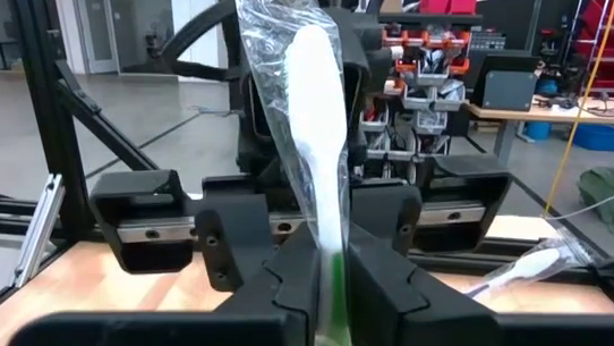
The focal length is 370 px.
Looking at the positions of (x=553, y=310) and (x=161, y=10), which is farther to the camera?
(x=161, y=10)

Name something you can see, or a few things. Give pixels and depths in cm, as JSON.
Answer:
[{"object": "wrapped toothbrush", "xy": [312, 102], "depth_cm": 9.9}]

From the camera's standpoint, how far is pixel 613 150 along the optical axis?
3.488m

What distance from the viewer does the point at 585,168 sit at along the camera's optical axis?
3329 millimetres

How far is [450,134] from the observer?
80.76 inches

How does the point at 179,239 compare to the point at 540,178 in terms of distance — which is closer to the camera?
the point at 179,239

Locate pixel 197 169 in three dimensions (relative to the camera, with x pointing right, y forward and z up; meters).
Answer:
(-0.926, 3.052, 0.029)

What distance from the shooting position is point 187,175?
9.615 ft

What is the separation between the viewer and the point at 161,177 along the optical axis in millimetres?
158

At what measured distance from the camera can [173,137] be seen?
3.898 metres

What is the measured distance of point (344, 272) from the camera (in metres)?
0.089

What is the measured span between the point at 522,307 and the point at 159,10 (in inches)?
227.48

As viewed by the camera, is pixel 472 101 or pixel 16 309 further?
pixel 472 101

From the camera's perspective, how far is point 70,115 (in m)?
0.479

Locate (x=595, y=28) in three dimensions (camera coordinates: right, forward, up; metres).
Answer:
(2.772, 3.612, 1.387)

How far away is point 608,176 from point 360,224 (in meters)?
3.165

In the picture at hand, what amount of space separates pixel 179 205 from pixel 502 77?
2073mm

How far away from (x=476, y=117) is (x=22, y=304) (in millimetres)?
2118
